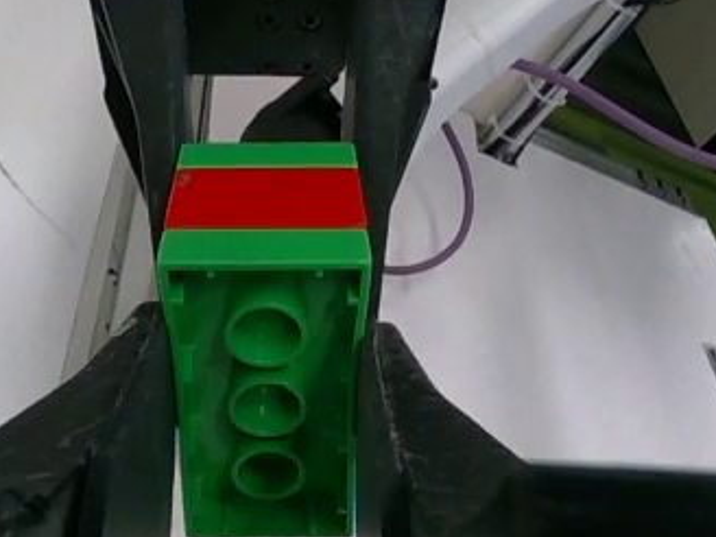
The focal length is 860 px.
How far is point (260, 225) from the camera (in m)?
0.14
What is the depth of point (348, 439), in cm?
15.3
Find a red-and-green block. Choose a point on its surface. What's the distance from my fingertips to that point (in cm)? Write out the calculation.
Where the fingertips would meet: pixel (270, 335), depth ≈ 14.9 cm
Red-and-green block: pixel (265, 265), depth ≈ 12.8 cm
Forward = object depth − fingertip depth = 12.8 − 14.9 = -2.1 cm
Right of the fingertips ≈ 0.0 cm
Down from the fingertips ≈ -1.3 cm
Distance = √(forward² + right² + down²) = √((-2.1)² + 0.0² + (-1.3)²) = 2.5 cm
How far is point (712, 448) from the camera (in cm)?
71.5
